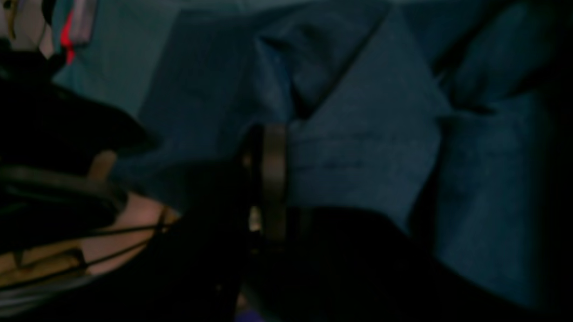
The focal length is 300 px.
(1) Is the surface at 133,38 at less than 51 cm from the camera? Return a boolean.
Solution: True
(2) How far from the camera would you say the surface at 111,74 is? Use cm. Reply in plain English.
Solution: In camera coordinates, the surface at 111,74 has a depth of 35.4 cm.
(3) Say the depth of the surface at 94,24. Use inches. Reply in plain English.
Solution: The camera sees the surface at 94,24 at a depth of 15.9 in.
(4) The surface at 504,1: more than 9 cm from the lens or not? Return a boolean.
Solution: True
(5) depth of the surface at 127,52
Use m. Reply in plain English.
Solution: The range from the camera to the surface at 127,52 is 0.330 m.
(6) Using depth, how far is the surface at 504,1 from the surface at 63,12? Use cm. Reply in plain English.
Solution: The Euclidean distance from the surface at 504,1 to the surface at 63,12 measures 59.7 cm.
